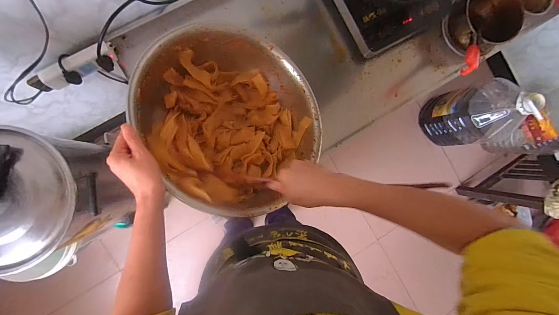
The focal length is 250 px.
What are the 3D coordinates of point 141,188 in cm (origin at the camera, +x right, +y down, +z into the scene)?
(-20.3, 4.6, 37.0)

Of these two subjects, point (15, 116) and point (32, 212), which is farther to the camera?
point (15, 116)

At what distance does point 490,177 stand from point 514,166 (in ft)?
0.570

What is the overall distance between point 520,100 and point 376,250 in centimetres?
94.4

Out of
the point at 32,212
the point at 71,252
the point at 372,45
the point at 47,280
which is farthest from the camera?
the point at 47,280

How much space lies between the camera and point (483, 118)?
4.314 feet

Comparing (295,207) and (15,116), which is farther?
(295,207)

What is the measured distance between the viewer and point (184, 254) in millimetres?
1309

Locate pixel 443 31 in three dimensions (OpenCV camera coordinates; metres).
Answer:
(0.505, -0.389, 0.789)

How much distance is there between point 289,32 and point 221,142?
40.2cm

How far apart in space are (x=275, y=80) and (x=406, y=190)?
44.2 cm

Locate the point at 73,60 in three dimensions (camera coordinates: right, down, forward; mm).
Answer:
(-495, -234, 602)

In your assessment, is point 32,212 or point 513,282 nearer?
point 513,282

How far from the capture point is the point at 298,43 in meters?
0.758

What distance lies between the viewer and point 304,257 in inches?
14.77

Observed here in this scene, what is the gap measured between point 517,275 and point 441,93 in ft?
4.856

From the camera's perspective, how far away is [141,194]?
1.209ft

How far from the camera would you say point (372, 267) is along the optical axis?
4.594 feet

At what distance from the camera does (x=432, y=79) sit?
32.88 inches

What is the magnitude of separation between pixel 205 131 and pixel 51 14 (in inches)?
14.80

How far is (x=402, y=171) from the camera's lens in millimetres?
1736

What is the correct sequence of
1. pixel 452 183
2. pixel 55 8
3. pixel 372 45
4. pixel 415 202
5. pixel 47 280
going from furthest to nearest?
pixel 452 183 > pixel 47 280 > pixel 372 45 > pixel 55 8 > pixel 415 202

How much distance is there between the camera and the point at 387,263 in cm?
134.1
